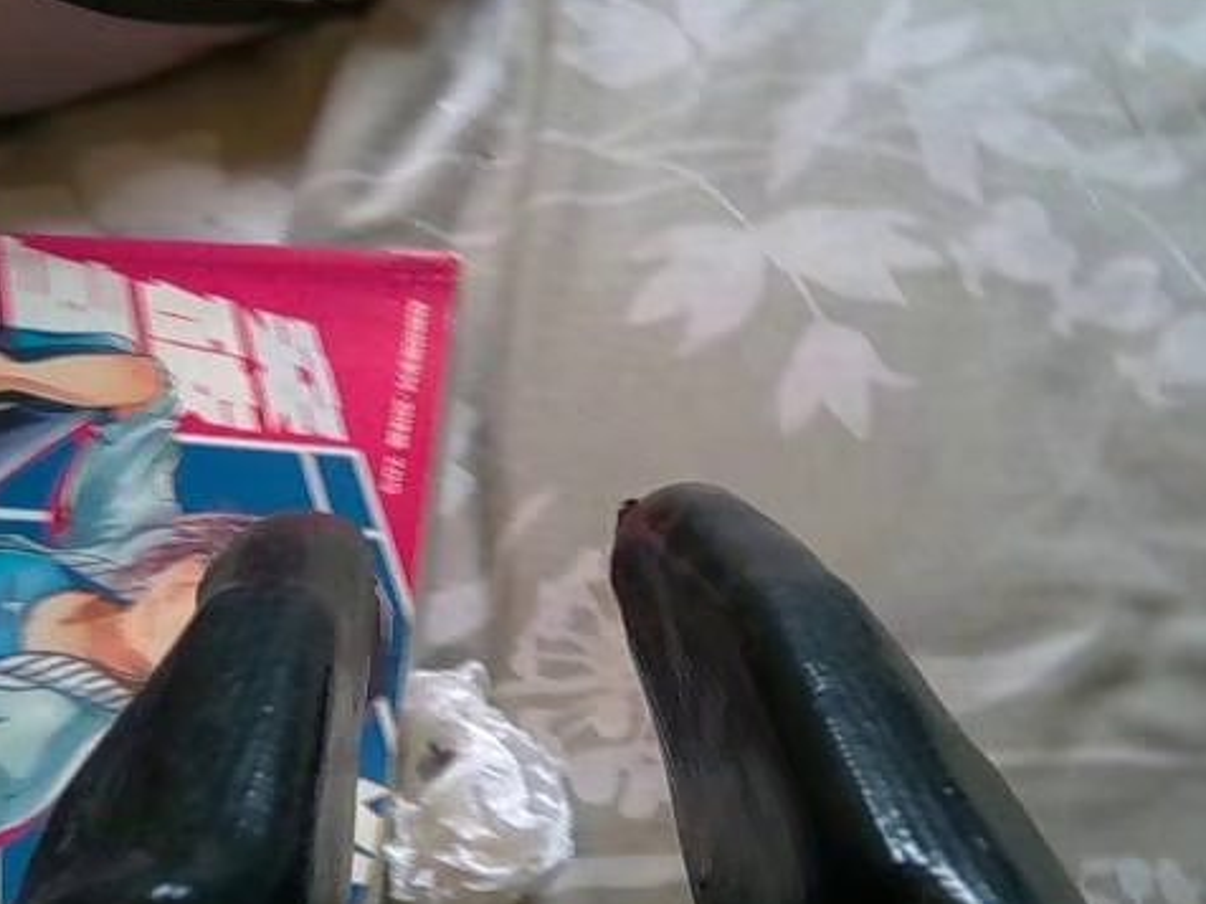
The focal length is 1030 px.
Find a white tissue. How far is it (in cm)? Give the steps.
Location: (482, 806)
Edges: (399, 801), (566, 801)
Apparent size = 566 - 399 = 167 px
Real size ≈ 3.0 cm
Distance = focal length * real size / apparent size = 1030 * 3.0 / 167 = 18.5 cm
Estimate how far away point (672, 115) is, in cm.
27.4
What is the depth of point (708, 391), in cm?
23.8
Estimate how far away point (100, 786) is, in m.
0.06
